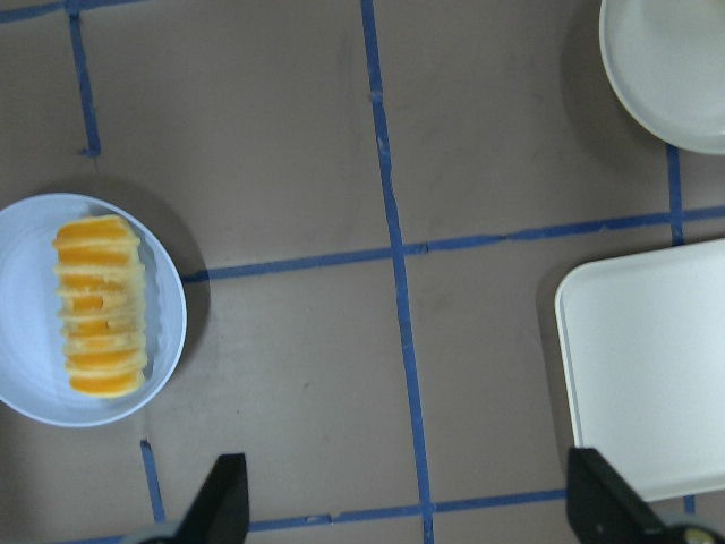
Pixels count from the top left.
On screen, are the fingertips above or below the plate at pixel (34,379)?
Below.

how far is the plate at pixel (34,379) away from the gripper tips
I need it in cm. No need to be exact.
42 centimetres.

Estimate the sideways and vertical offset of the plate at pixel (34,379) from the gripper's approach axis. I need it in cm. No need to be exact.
Left: 30 centimetres, then down: 6 centimetres.

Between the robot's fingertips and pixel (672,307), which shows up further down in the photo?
The robot's fingertips.

